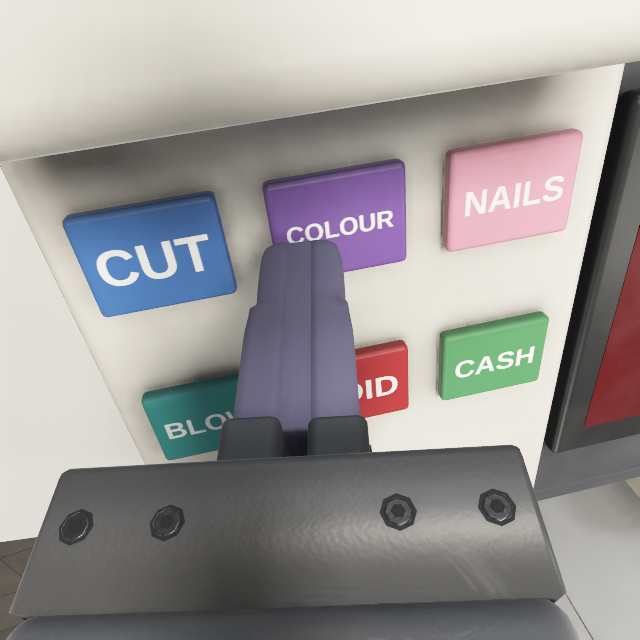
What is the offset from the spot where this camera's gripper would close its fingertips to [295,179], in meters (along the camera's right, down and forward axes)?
(-0.003, -0.027, 0.012)

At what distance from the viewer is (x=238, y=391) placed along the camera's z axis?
0.092m

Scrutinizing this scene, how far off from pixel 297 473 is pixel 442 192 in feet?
0.388

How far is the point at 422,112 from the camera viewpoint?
143mm

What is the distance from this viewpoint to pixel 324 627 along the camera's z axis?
55 millimetres

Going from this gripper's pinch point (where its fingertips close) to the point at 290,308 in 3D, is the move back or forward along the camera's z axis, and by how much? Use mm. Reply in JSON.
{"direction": "back", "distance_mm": 23}

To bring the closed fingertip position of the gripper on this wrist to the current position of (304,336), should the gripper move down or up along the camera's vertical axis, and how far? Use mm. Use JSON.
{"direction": "down", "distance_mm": 18}

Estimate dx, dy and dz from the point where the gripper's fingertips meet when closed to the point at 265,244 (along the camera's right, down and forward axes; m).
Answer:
(-0.013, -0.010, 0.027)

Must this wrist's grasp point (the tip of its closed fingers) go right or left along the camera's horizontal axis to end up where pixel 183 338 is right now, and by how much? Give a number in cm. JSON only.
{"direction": "left", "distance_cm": 4.4}

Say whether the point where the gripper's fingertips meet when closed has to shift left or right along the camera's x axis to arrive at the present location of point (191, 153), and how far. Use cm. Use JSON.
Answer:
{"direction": "left", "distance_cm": 3.3}

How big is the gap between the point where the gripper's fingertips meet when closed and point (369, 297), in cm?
5.1

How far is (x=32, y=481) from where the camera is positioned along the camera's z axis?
1.182 ft

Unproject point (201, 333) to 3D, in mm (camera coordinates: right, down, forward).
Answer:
(-42, 5, 171)

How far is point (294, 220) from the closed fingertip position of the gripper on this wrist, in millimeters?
24

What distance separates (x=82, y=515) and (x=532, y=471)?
9.53 inches

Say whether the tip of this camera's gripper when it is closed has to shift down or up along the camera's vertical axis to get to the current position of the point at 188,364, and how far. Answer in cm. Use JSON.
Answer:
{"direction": "down", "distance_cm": 3.1}

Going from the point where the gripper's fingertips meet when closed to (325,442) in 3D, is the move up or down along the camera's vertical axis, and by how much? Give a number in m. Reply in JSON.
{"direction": "down", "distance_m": 0.036}

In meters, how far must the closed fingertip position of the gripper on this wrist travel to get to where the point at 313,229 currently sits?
0.024

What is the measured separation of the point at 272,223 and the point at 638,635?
74.68 inches

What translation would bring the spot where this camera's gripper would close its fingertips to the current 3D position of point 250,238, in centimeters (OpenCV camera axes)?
(-1.8, -1.2, 2.5)
